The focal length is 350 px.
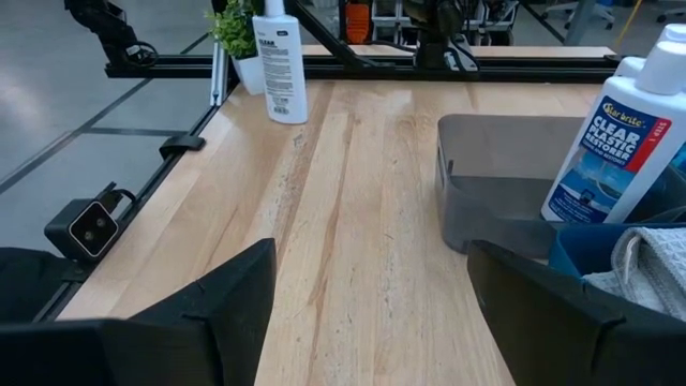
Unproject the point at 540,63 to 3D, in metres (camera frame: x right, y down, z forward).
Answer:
(0.363, -0.244, 0.639)

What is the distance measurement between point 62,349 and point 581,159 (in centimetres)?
35.9

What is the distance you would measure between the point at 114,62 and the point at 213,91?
0.839ft

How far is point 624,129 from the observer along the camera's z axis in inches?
10.30

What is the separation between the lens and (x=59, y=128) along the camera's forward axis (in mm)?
2174

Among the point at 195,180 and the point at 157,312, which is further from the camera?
the point at 195,180

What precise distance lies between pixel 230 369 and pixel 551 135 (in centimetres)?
41.4

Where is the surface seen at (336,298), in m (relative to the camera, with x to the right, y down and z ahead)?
(-0.007, 0.091, 0.308)

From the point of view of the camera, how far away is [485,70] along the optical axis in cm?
61.7

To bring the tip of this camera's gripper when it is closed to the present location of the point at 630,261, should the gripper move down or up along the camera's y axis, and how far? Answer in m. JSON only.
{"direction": "down", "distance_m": 0.025}

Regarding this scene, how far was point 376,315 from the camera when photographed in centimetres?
29.5

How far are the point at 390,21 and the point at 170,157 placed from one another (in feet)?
6.260

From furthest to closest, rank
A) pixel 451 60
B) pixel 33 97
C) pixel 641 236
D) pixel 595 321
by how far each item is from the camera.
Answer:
pixel 33 97 → pixel 451 60 → pixel 641 236 → pixel 595 321

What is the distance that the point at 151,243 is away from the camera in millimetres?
362

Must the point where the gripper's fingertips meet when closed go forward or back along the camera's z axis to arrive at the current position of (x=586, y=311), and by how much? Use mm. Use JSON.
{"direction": "back", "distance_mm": 46}

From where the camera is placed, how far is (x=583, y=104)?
551mm

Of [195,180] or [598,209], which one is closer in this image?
[598,209]

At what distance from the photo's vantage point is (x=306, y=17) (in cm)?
58.2

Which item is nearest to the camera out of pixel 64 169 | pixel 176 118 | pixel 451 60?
pixel 451 60

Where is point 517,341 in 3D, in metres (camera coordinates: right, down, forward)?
(0.042, 0.035, 0.084)

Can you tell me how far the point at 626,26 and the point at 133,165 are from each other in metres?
3.891

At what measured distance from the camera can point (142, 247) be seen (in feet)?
1.179

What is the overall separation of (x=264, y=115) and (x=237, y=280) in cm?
51.8

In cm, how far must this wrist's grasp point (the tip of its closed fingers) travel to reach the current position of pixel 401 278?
22.4

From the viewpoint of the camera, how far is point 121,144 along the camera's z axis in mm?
2005

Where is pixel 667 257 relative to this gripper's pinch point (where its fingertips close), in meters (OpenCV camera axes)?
(0.192, 0.020, 0.107)
